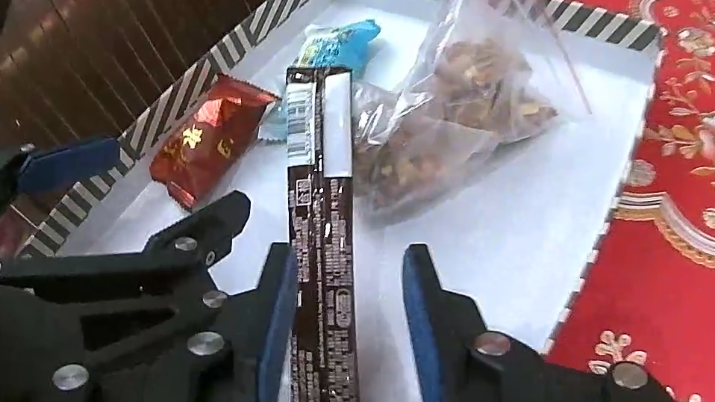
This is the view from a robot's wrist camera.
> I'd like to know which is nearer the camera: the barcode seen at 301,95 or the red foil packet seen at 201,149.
the barcode
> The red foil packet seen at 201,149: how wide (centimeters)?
3.2 cm
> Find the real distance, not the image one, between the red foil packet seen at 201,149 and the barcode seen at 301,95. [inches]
2.9 in
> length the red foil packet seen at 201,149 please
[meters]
0.072 m
